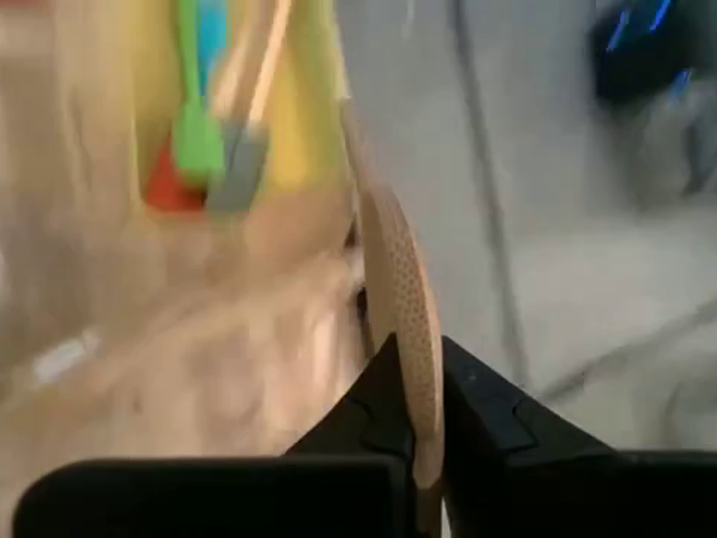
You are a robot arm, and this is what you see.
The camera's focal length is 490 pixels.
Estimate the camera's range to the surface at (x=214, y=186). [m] around 0.429 m
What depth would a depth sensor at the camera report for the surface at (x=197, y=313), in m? around 0.366 m
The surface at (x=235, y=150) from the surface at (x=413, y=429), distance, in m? around 0.420 m
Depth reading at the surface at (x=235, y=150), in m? around 0.448 m
